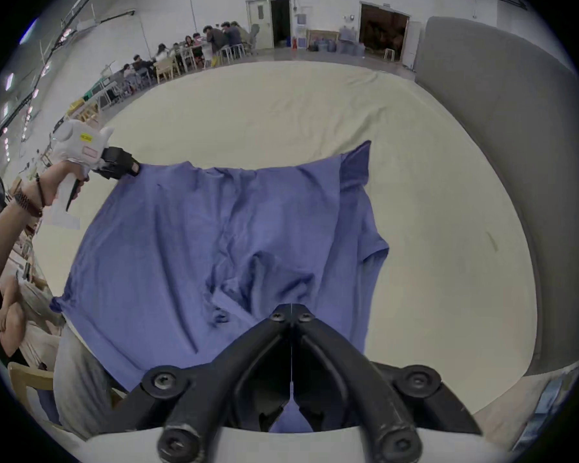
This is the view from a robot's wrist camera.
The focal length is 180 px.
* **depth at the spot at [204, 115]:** 423 mm
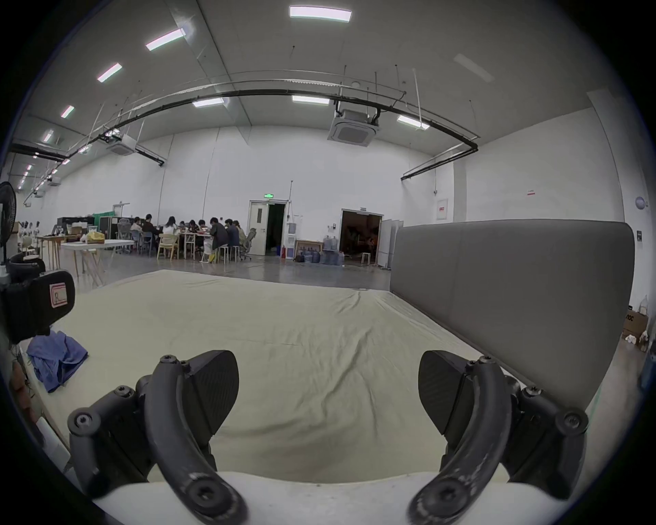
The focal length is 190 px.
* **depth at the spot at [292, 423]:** 296 mm
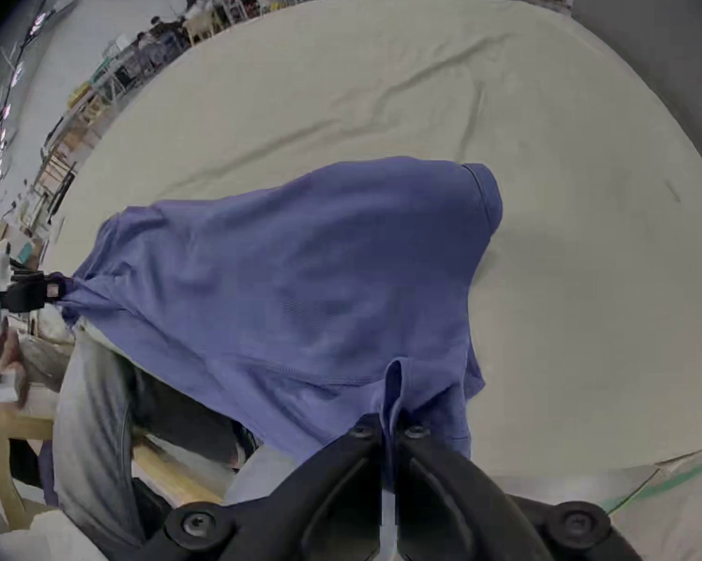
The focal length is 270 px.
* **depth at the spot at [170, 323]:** 233 mm
